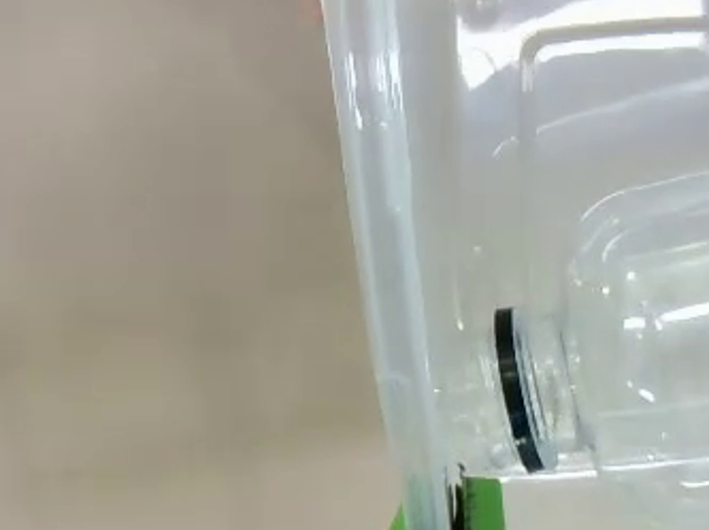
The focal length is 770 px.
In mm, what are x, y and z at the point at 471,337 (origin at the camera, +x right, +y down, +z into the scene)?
(45, 28, 296)

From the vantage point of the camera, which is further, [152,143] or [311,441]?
[311,441]

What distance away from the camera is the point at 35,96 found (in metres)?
0.289

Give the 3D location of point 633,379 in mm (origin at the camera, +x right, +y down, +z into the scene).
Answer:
(113, 46, 297)

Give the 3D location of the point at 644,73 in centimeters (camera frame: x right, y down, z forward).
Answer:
(10.9, -7.5, 27.5)

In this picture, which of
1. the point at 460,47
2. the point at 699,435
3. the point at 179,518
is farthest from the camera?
the point at 179,518

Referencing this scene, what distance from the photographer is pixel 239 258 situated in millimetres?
311

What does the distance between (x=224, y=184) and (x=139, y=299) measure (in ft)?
0.198

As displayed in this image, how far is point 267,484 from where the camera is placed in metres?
0.337

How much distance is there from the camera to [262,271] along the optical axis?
12.29 inches

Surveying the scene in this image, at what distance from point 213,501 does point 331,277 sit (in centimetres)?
11.9

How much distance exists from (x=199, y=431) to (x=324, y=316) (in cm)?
7.7

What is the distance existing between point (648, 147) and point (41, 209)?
0.243 meters

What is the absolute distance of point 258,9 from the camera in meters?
0.286

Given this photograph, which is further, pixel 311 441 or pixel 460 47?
pixel 311 441

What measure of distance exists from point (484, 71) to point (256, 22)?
0.290 ft

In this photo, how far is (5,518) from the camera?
1.108 feet

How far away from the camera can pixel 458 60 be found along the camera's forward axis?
10.72 inches

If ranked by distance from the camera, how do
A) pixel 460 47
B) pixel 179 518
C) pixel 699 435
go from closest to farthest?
pixel 460 47, pixel 699 435, pixel 179 518

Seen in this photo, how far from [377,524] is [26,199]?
0.701 ft

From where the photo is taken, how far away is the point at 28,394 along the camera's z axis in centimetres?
32.2

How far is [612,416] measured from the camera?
11.79 inches
